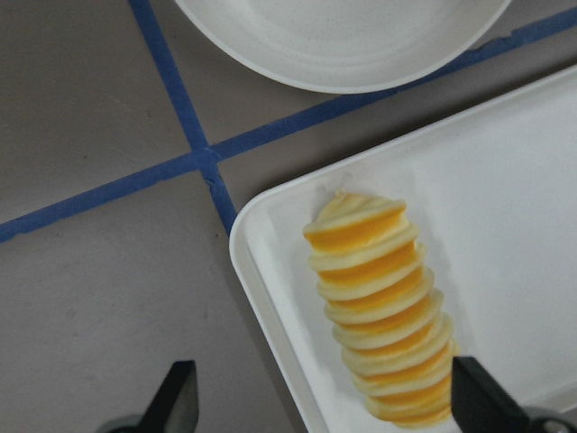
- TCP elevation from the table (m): 0.10
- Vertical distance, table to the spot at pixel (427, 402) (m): 0.05
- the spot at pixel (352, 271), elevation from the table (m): 0.04
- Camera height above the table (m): 0.24
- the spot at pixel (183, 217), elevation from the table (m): 0.00
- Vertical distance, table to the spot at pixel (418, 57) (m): 0.02
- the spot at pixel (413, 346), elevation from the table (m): 0.05
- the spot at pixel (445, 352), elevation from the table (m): 0.04
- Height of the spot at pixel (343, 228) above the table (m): 0.04
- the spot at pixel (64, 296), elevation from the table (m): 0.00
